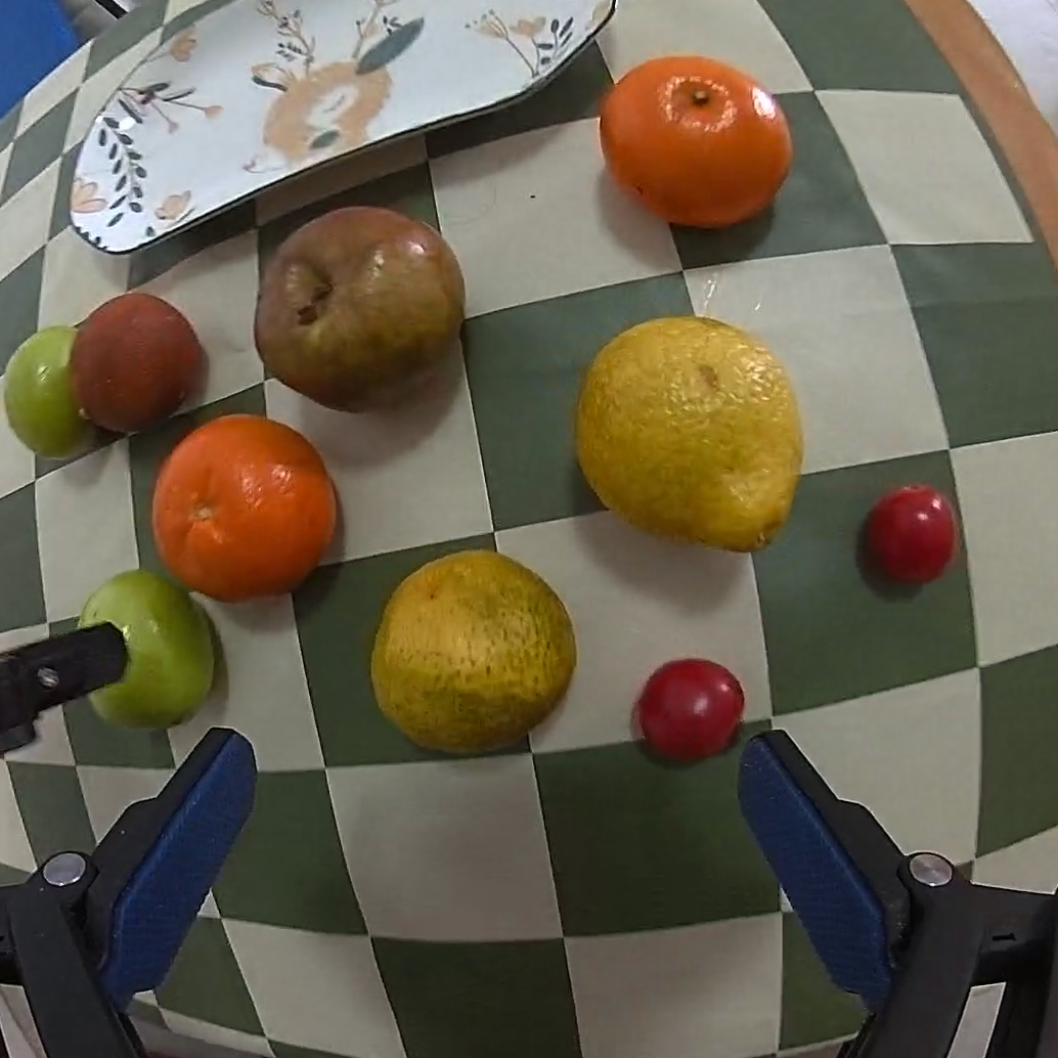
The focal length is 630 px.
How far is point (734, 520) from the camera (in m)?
0.137
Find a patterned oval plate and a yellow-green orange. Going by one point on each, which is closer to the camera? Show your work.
Patterned oval plate: pixel (445, 19), depth ≈ 20.1 cm
Yellow-green orange: pixel (474, 657), depth ≈ 15.3 cm
Compare the depths: 15.3 < 20.1
Closer to the camera: yellow-green orange
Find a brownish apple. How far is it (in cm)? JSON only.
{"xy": [359, 306], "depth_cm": 15.7}
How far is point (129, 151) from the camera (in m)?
0.237
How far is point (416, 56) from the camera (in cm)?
20.4
